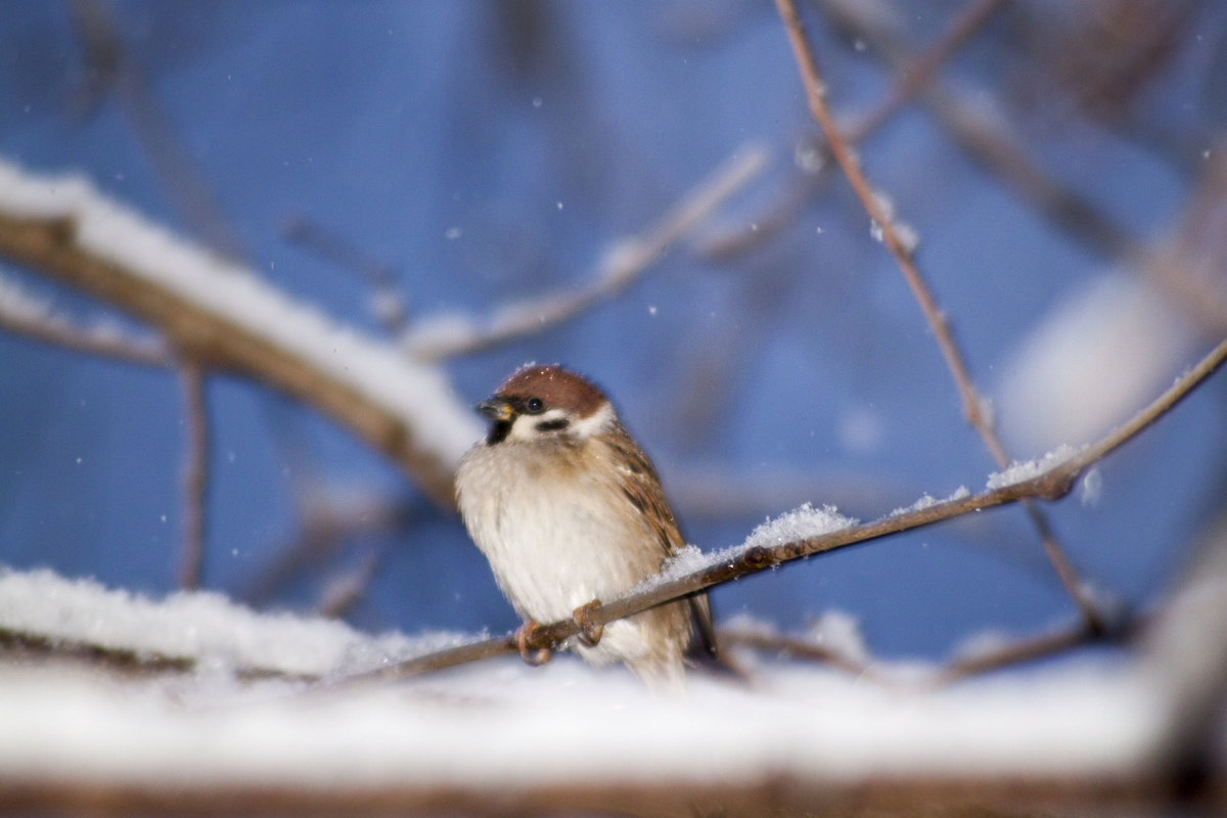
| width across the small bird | 5.8 centimetres. |
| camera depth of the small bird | 49.1 centimetres. |
